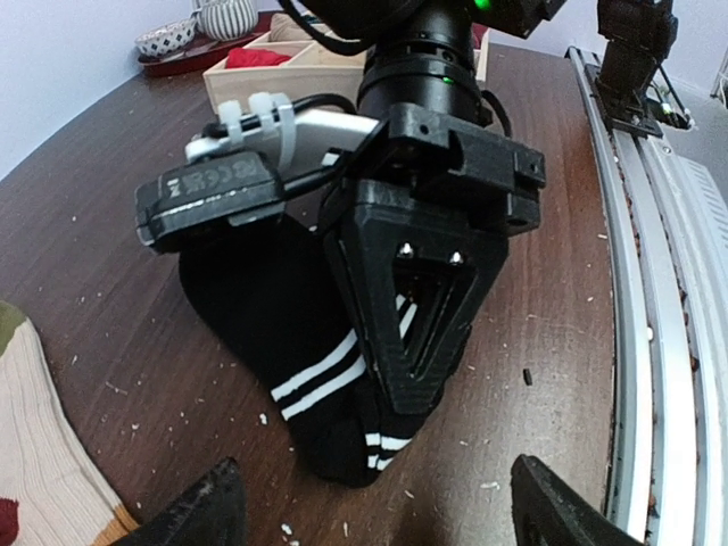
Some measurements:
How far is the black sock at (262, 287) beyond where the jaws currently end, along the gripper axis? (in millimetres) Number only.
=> 108
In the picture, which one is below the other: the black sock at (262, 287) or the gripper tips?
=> the gripper tips
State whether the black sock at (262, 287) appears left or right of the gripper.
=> left
